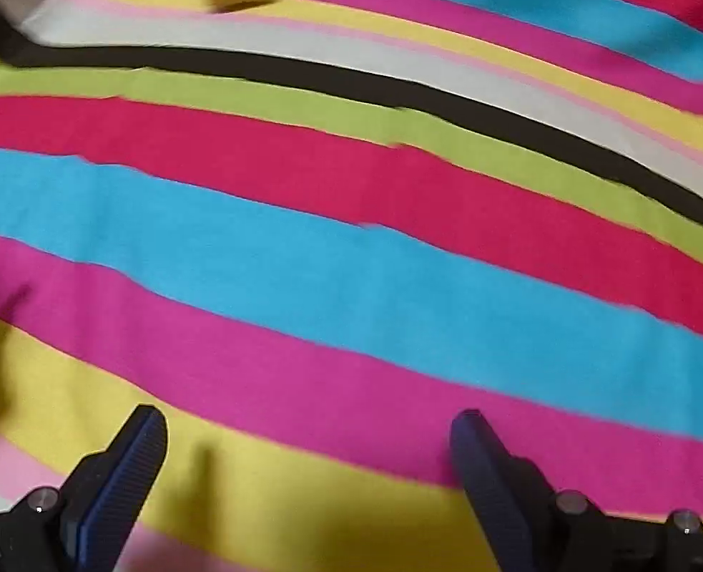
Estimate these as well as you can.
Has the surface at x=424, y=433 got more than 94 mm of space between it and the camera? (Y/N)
Y.

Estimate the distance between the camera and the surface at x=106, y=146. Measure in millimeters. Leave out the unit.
241

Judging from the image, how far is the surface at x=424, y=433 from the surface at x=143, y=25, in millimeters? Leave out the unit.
386

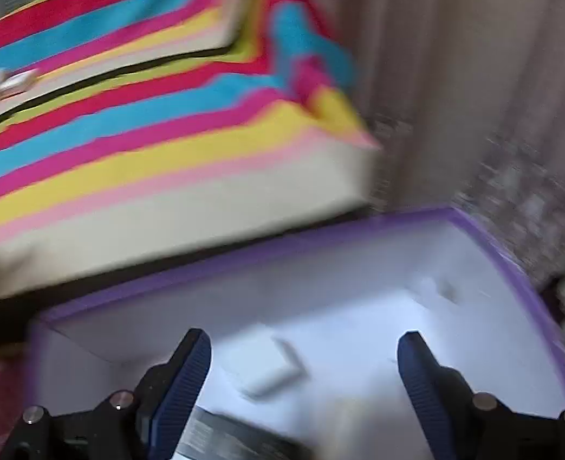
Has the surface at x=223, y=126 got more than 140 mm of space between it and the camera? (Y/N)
Y.

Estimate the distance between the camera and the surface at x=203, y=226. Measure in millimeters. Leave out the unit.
238

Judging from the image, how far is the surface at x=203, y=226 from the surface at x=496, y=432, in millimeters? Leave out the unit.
217

